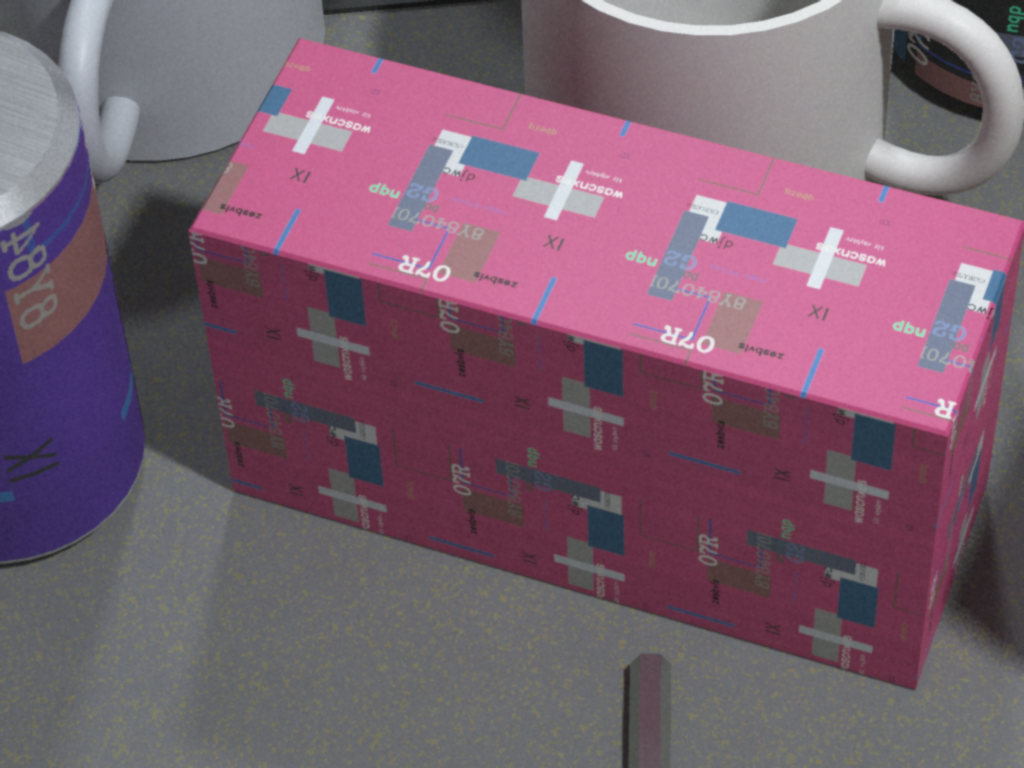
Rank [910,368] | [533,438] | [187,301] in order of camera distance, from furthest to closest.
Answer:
1. [187,301]
2. [533,438]
3. [910,368]

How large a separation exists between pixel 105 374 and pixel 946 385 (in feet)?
0.643

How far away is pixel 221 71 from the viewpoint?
0.806 metres

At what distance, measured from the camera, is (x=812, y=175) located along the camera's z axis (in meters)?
0.687

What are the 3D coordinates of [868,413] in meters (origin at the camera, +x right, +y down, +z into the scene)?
(0.073, 0.006, 0.647)

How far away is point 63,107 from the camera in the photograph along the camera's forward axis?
2.213 feet

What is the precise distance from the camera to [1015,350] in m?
0.779

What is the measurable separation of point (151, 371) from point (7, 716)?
10.4 centimetres

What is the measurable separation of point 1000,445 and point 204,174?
0.721ft

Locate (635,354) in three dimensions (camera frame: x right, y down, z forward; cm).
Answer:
(2.6, -0.6, 66.0)

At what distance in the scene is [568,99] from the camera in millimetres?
759

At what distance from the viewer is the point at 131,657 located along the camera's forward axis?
0.732 meters

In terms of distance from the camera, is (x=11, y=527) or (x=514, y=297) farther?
(x=11, y=527)

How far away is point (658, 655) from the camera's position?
2.354 ft

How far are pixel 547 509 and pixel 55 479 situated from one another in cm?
11.4

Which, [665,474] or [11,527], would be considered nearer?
[665,474]

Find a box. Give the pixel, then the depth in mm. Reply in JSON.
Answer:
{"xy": [608, 354], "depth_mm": 663}

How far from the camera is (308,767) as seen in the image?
0.712 meters
